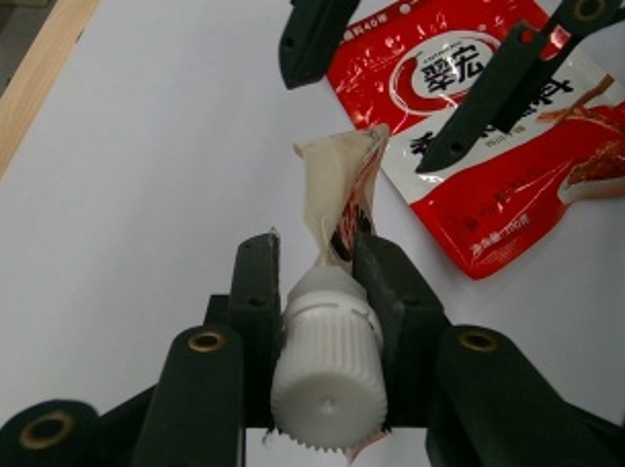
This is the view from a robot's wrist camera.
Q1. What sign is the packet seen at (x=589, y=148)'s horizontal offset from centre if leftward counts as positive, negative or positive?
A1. negative

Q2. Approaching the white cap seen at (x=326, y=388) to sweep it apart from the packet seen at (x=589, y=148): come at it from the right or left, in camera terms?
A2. right

